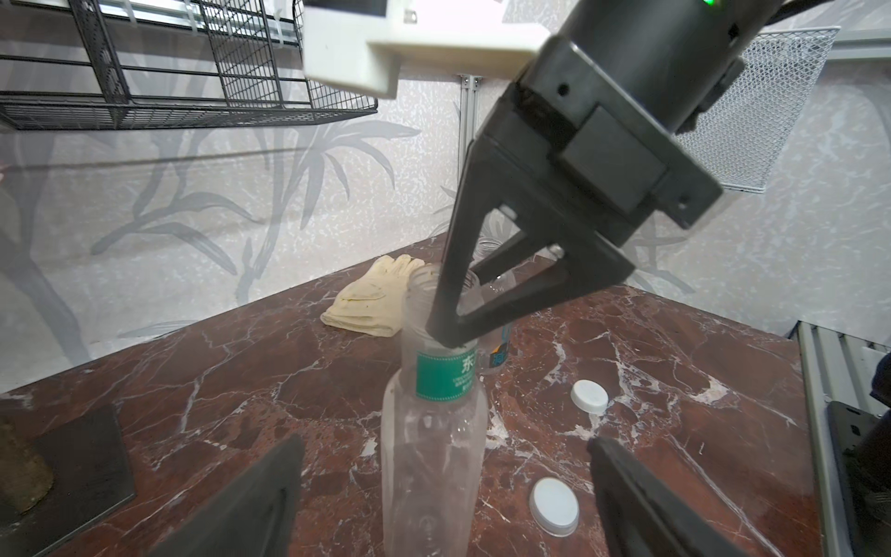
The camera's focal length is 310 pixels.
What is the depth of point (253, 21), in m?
0.43
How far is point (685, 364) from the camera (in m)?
0.44
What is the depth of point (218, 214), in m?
0.51
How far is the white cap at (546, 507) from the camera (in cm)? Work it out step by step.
True span ≈ 4.1 cm
Edges: (530, 507), (578, 507)
Span in the image = 578 − 530 = 48 px
Depth = focal length × true span ÷ span in the image = 310 × 4.1 ÷ 48 = 26.5 cm
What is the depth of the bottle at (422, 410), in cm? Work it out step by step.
True span ≈ 5.7 cm
Edges: (382, 410), (487, 410)
Span in the image = 487 − 382 = 105 px
Depth = focal length × true span ÷ span in the image = 310 × 5.7 ÷ 105 = 16.8 cm
